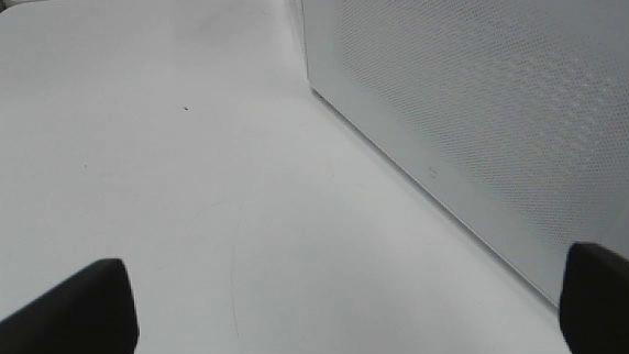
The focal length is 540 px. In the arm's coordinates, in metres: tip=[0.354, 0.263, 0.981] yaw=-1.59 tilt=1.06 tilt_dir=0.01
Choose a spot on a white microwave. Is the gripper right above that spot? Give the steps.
White microwave: pixel (529, 78)
Going straight down, the gripper lands: below the image
Error right in the image ≈ 0.098 m
Error up in the image ≈ 0.183 m
Image right, in the arm's axes = (cos(yaw), sin(yaw)) = (cos(-1.59), sin(-1.59)) = (-0.019, -1.000)
Image up, in the arm's axes = (-sin(yaw), cos(yaw)) = (1.000, -0.019)
Move = error right × image right + error up × image up = 0.098 × (-0.019, -1.000) + 0.183 × (1.000, -0.019) = (0.181, -0.101) m
Target = tip + move = (0.354, 0.263) + (0.181, -0.101) = (0.535, 0.162) m
Distance to move = √(0.181² + (-0.101)²) = 0.207 m
Lined up (within 0.02 m)? 0.207 ≥ 0.02, so no
